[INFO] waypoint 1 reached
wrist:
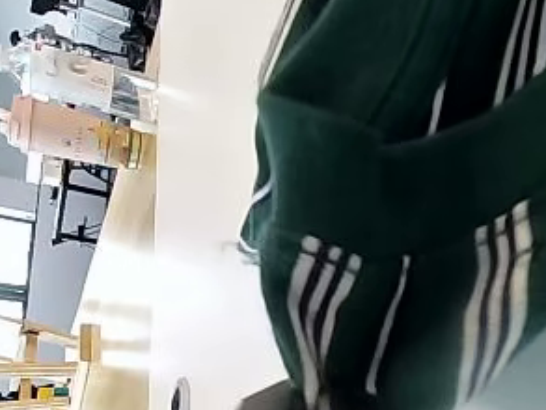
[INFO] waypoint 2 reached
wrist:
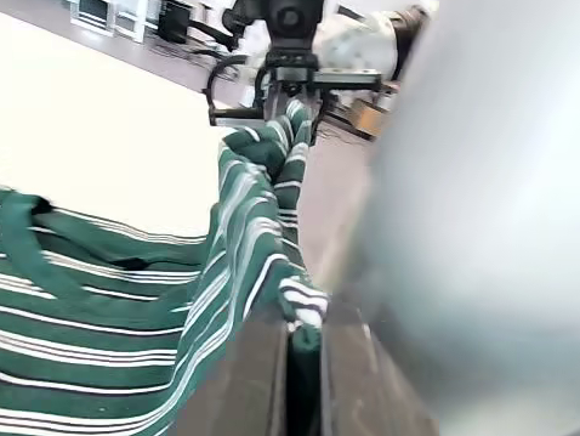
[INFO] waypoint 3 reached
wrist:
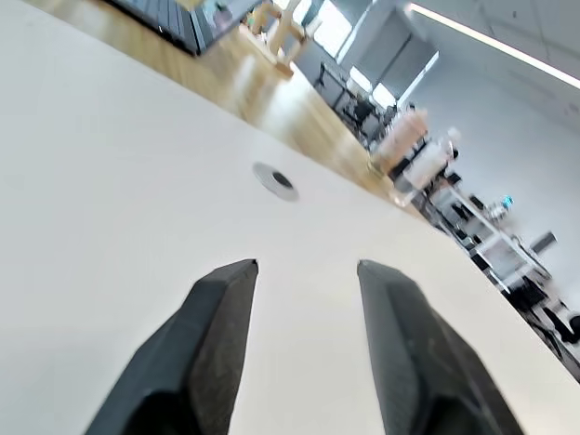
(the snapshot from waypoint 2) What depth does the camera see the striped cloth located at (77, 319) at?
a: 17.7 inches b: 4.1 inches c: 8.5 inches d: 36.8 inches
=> c: 8.5 inches
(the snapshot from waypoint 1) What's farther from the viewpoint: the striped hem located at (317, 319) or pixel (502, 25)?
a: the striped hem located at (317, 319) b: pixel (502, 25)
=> b: pixel (502, 25)
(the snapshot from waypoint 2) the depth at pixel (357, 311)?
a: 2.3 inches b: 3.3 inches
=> b: 3.3 inches
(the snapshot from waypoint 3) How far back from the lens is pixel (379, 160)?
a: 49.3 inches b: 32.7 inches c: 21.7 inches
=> b: 32.7 inches
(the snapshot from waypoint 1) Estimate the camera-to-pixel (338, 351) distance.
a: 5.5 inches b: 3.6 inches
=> b: 3.6 inches
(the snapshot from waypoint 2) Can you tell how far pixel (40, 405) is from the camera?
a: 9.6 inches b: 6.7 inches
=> b: 6.7 inches
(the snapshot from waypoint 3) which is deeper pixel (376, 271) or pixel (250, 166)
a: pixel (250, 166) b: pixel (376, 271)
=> a: pixel (250, 166)
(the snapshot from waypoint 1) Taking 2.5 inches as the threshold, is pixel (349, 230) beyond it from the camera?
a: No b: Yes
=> b: Yes
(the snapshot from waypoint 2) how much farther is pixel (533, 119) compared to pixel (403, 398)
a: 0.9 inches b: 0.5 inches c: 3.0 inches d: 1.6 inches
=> c: 3.0 inches
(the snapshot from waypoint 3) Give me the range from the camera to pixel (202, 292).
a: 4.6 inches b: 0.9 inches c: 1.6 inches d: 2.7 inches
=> d: 2.7 inches
